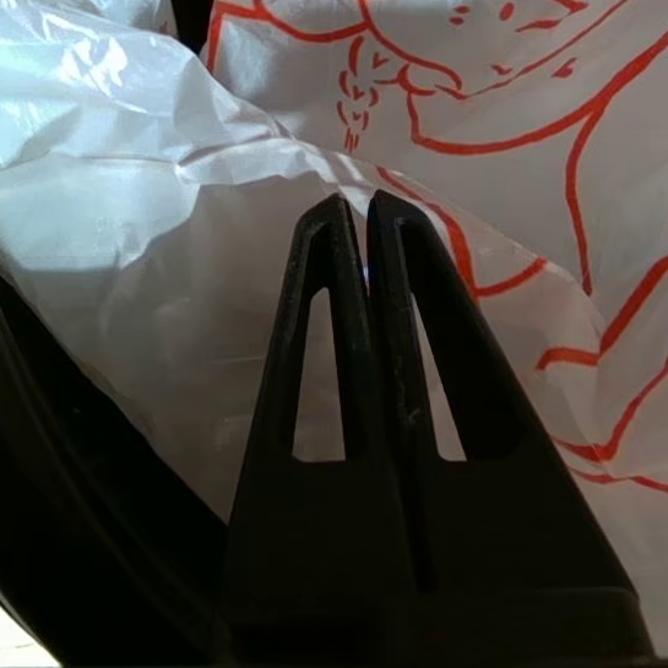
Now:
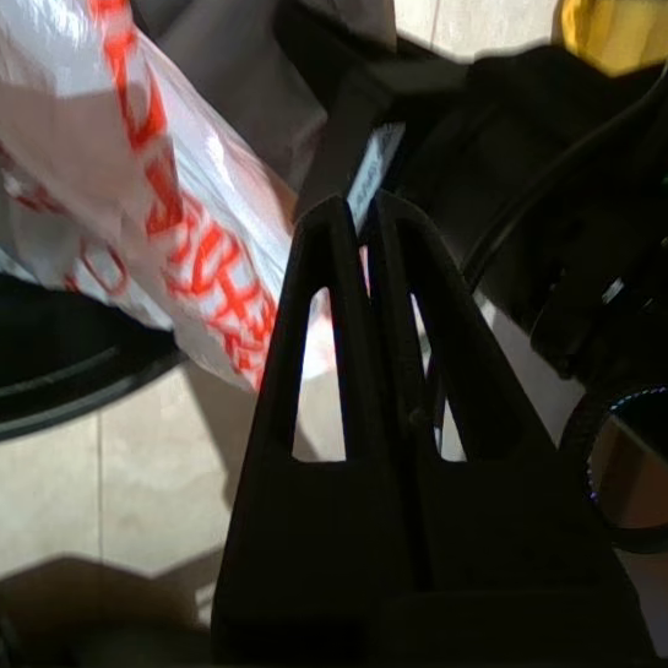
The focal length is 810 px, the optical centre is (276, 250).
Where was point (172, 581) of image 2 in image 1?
out of view
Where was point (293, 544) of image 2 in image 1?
on the gripper
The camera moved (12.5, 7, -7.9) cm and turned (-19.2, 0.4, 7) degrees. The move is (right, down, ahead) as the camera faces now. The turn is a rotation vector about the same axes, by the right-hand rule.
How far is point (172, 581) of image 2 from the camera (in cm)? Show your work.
Same point in image 1: out of view, so can't triangulate
Estimated depth: about 76.2 cm
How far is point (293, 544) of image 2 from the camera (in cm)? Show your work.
Same point in image 1: it moves with the camera, so can't triangulate
Estimated depth: about 7.8 cm
